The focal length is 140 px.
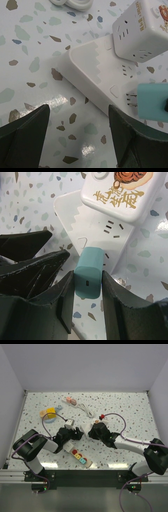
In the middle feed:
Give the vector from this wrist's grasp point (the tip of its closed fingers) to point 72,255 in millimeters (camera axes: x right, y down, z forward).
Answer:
(-25, -22, 99)

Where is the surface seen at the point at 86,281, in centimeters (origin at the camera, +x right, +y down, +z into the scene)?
(0.3, 2.5, 13.4)

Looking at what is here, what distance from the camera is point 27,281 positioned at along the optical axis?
17.0cm

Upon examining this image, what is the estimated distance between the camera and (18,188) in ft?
1.010

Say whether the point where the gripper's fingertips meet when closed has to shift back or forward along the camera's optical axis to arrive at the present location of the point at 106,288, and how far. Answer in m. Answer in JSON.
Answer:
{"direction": "back", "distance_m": 0.050}

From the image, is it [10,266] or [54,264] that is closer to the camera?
[10,266]

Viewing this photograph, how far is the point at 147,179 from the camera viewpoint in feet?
0.311

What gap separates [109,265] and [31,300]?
12.5 centimetres

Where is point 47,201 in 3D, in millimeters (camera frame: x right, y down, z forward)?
(-71, -105, 270)

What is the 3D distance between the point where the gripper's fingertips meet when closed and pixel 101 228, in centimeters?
6.5

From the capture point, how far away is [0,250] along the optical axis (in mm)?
217

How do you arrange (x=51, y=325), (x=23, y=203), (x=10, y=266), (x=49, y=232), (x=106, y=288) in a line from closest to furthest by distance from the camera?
1. (x=51, y=325)
2. (x=106, y=288)
3. (x=10, y=266)
4. (x=49, y=232)
5. (x=23, y=203)

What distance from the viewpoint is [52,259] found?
0.181m

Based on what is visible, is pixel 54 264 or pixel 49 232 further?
pixel 49 232

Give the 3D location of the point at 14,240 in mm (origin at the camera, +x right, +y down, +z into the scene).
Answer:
(-109, -24, 220)

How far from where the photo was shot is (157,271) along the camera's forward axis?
0.593ft

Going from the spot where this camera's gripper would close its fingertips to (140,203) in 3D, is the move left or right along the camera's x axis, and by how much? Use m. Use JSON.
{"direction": "right", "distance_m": 0.037}

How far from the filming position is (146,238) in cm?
18.6

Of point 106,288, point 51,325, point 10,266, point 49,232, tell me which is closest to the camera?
point 51,325

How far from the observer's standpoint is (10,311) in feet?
0.123

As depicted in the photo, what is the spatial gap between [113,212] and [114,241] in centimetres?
6.9

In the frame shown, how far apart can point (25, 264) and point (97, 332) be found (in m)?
0.169

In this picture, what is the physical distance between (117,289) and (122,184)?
0.077m

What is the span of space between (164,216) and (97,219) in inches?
3.42

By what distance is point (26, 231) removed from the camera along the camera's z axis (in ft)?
1.002

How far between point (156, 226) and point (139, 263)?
0.055 metres

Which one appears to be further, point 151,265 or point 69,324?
point 151,265
